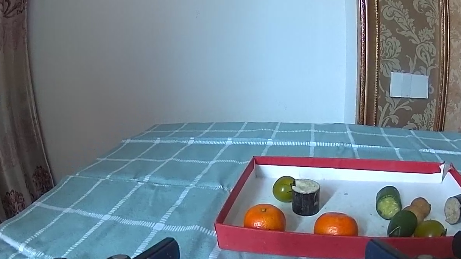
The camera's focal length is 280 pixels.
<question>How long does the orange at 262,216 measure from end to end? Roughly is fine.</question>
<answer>It measures roughly 0.04 m.</answer>
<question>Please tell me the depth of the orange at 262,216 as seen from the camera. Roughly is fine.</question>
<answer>The camera is 0.27 m from the orange at 262,216.</answer>
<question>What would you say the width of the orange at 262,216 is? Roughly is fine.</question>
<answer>I'd estimate 0.03 m.</answer>
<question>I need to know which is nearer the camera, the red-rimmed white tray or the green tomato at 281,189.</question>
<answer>The green tomato sits closer.</answer>
